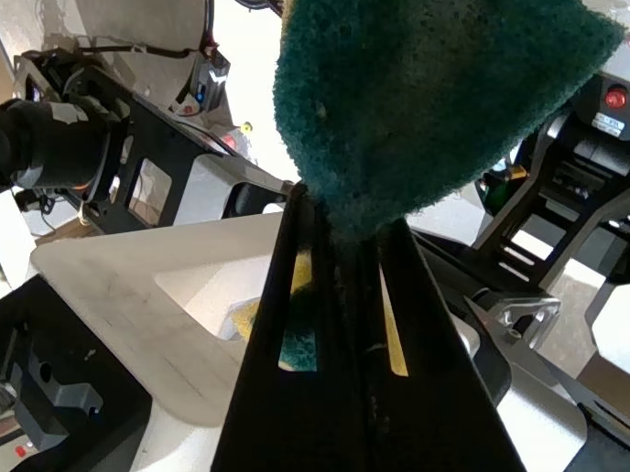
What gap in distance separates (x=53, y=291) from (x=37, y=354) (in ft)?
0.10

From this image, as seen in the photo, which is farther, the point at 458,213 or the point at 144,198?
the point at 458,213

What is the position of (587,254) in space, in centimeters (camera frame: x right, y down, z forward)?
(47.3, 3.1, 106.5)

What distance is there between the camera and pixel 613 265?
1.03m

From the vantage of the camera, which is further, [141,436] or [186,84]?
[186,84]

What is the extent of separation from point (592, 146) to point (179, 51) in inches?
54.55

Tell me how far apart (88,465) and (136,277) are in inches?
4.05

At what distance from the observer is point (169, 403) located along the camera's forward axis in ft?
0.76

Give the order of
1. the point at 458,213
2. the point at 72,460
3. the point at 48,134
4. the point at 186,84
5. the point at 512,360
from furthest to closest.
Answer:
the point at 186,84 → the point at 458,213 → the point at 48,134 → the point at 512,360 → the point at 72,460

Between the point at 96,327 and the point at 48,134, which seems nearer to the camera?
the point at 96,327

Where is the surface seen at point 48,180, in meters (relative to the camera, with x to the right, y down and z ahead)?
(-0.251, -0.053, 0.541)

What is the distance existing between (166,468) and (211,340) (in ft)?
0.20

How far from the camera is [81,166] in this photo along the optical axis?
561 mm

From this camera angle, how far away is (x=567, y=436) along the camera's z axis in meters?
0.36

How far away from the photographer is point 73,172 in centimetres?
55.8

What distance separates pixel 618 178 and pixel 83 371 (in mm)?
873

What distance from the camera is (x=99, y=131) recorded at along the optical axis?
1.858ft

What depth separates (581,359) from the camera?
1.13 m

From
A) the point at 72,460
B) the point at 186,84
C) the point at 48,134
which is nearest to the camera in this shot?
the point at 72,460

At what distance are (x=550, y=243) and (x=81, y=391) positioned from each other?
79.6 centimetres

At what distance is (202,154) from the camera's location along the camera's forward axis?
516 millimetres

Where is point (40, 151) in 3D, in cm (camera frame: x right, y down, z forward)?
(-24.9, -7.7, 52.0)

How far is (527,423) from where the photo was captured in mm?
371
